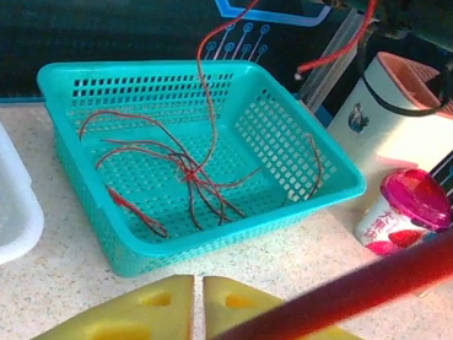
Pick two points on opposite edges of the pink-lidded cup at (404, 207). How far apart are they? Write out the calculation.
Actual size ≈ 12.8 cm
Endpoints: (354, 231), (442, 190)
Size in pixels = √((442 − 354)² + (231 − 190)²) = 97 px
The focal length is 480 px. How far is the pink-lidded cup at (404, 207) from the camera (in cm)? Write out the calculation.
Depth = focal length × actual size / size in pixels = 480 × 12.8 / 97 = 63.3 cm
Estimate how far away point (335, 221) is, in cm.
68.5
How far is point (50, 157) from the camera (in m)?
0.575
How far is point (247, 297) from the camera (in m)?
0.081
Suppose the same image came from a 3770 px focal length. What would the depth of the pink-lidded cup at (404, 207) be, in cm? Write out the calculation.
Depth = focal length × actual size / size in pixels = 3770 × 12.8 / 97 = 497.5 cm
